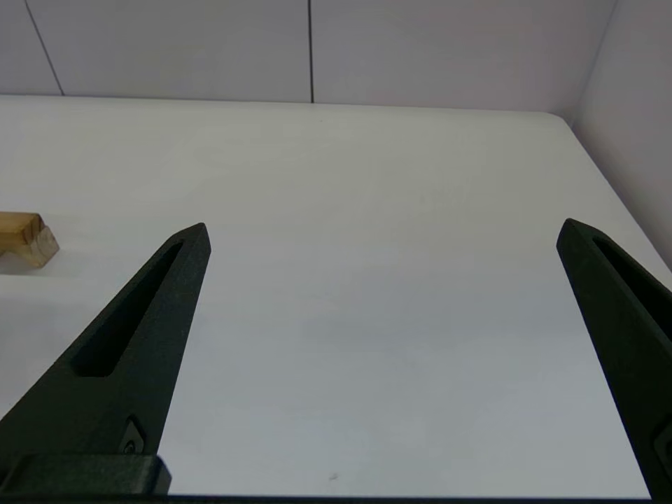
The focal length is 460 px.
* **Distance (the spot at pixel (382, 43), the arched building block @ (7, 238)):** 507 mm
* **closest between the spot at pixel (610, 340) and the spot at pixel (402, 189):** the spot at pixel (610, 340)
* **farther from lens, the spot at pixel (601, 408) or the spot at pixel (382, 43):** the spot at pixel (382, 43)
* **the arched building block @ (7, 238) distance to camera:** 357 mm
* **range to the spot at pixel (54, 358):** 311 mm
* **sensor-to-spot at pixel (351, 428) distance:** 294 mm
